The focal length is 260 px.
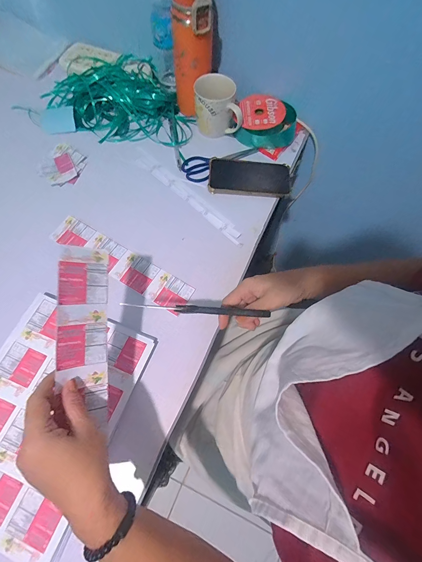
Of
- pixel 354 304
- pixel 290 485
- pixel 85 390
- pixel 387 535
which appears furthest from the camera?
pixel 85 390

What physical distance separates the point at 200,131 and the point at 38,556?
0.76 metres

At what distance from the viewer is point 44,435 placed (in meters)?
0.25

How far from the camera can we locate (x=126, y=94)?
0.59 meters

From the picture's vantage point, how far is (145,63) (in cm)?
64.3

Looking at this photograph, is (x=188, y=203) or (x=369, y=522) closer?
(x=369, y=522)

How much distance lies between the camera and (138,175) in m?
0.56

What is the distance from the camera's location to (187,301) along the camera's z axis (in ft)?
1.49

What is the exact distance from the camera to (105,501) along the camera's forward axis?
0.24m

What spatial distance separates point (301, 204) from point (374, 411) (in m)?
0.70

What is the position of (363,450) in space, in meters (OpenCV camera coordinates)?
(0.124, 0.138, 0.214)

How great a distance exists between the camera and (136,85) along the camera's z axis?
59.7 centimetres

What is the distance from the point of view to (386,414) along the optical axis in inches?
8.46

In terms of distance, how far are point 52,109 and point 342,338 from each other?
0.77m

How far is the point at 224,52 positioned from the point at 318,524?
30.18 inches

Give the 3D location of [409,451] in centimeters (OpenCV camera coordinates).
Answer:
(14.6, 12.6, 19.4)

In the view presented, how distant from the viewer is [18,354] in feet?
1.31

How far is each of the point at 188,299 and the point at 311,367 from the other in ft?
0.84

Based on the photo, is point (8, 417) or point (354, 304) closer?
point (354, 304)

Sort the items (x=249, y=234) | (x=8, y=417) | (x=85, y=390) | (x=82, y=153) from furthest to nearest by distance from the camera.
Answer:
(x=82, y=153)
(x=249, y=234)
(x=8, y=417)
(x=85, y=390)

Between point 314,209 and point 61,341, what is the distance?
2.505 ft

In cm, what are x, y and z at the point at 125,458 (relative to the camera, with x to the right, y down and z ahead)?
(-11.9, 24.7, 36.7)

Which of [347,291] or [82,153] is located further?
[82,153]
